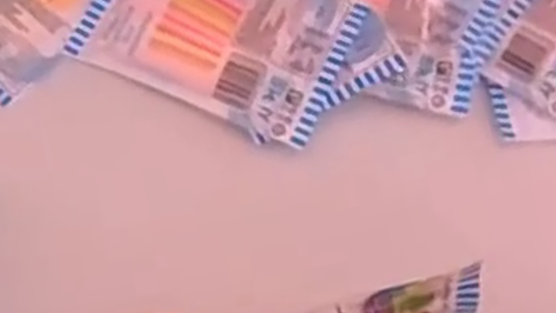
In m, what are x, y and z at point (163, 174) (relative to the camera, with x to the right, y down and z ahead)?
(-0.044, 0.007, 0.361)

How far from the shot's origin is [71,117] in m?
0.36

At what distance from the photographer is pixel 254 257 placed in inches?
14.37

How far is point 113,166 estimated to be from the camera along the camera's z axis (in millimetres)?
359

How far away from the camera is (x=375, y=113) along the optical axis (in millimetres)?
360

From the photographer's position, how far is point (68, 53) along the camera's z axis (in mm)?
364

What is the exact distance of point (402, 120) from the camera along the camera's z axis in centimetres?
36.2

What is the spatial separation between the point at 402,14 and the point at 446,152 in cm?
5.6

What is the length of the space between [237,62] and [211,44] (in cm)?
1.3

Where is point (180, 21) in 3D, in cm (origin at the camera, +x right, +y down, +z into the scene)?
(-3.8, -5.3, 36.3)

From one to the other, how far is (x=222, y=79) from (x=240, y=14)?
1.13 inches

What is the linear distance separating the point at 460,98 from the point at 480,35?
2.7 cm

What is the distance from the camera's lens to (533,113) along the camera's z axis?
1.189 ft

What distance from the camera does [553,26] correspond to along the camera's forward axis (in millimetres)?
366

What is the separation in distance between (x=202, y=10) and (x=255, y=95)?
1.67 inches

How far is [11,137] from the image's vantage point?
0.35 metres

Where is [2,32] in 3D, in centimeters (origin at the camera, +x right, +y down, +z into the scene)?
(-10.7, -4.8, 35.9)
